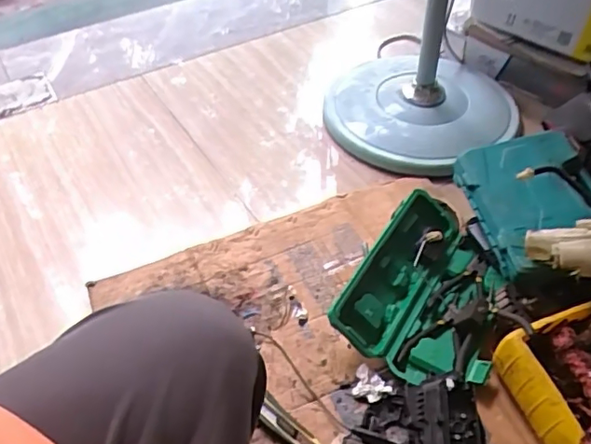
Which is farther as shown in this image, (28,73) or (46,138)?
(28,73)

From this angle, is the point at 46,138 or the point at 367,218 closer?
the point at 367,218

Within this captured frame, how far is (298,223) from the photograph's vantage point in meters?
0.949

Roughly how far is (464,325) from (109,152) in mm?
734

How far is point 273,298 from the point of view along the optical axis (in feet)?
2.793

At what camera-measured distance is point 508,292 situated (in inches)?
31.77

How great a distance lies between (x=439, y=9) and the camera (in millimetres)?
926

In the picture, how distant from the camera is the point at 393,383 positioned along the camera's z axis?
2.425 feet

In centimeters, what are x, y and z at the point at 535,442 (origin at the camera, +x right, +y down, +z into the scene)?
(30.3, 27.8, 70.9)

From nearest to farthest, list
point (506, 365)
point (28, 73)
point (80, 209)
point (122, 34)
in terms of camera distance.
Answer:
1. point (506, 365)
2. point (80, 209)
3. point (28, 73)
4. point (122, 34)

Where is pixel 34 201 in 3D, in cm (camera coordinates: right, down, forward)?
(-47.3, -3.8, 101.5)

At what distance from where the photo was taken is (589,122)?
39.54 inches

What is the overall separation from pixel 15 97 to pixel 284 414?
3.086ft

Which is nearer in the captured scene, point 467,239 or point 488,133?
point 467,239

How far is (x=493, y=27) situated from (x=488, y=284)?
58.5 cm

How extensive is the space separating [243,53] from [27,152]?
1.863 feet

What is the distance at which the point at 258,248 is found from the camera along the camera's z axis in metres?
0.921

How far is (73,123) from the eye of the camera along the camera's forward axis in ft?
3.772

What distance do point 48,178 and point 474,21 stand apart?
0.933 m

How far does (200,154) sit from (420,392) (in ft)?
2.012

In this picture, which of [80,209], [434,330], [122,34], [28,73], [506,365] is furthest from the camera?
[122,34]

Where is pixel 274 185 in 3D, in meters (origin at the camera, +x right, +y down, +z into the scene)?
(-0.041, -0.072, 1.091)

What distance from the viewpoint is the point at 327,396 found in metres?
0.745
